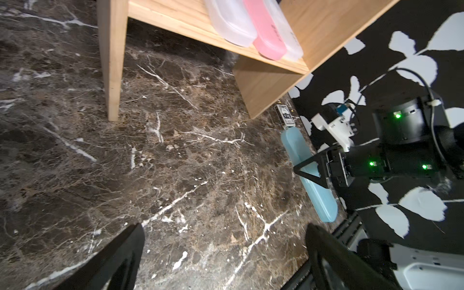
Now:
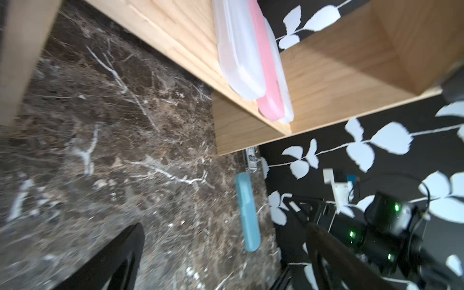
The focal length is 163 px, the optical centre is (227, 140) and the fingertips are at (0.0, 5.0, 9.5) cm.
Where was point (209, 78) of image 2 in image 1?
[208, 38]
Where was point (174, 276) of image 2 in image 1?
[235, 207]
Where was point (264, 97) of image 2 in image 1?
[257, 38]
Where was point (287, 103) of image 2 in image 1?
[291, 40]
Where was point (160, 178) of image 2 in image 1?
[207, 141]
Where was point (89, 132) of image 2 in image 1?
[154, 117]
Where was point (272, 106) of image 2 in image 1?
[270, 45]
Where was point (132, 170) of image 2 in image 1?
[186, 137]
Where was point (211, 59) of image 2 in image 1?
[205, 25]
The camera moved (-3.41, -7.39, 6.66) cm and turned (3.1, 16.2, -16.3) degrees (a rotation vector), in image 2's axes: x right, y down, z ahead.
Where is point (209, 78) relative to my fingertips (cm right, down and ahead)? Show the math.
Match in image 1: (208, 38)
Lens distortion: small, but non-square pixels can throw off triangulation
Depth ≈ 14.8 cm
Right of the camera ≈ -1.7 cm
Down from the camera ≈ -5.3 cm
Offset = (right, down, depth) - fingertips = (-1.7, -5.3, 14.8) - (0.0, 5.0, 9.5) = (-1.7, -10.3, 5.3) cm
Between the fingers? no
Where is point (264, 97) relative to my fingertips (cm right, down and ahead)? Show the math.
Match in image 1: (257, 38)
Lens distortion: small, but non-square pixels can throw off triangulation
Depth ≈ 21.1 cm
Right of the camera ≈ 4.7 cm
Down from the camera ≈ -5.3 cm
Offset = (right, down, depth) - fingertips = (4.7, -5.3, 21.1) - (0.0, 5.0, 9.5) = (4.7, -10.3, 11.6) cm
Between the fingers? no
